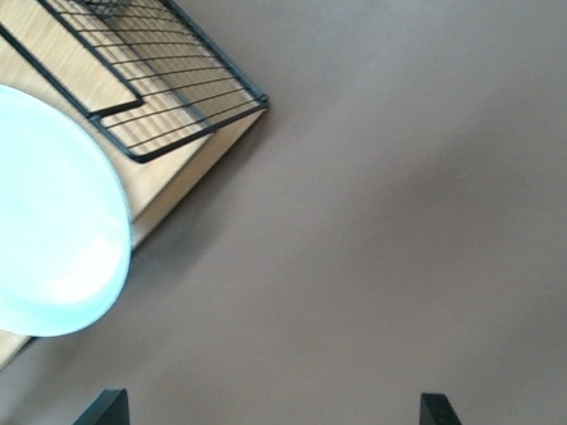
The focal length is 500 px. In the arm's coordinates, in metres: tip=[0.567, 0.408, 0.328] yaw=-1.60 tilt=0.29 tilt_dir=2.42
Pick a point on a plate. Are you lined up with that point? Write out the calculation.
Plate: at (14, 214)
Where the gripper would land: (362, 171)
Gap right in the image ≈ -0.235 m
Gap up in the image ≈ 0.000 m
Image right, in the arm's axes = (cos(yaw), sin(yaw)) = (cos(-1.60), sin(-1.60)) = (-0.029, -1.000)
Image up, in the arm's axes = (-sin(yaw), cos(yaw)) = (1.000, -0.029)
Move = gap right × image right + gap up × image up = -0.235 × (-0.029, -1.000) + 0.000 × (1.000, -0.029) = (0.007, 0.235) m
Goal = tip + move = (0.567, 0.408) + (0.007, 0.235) = (0.574, 0.643) m
Distance to move = √(0.007² + 0.235²) = 0.235 m
Lined up (within 0.02 m)? 0.235 ≥ 0.02, so no
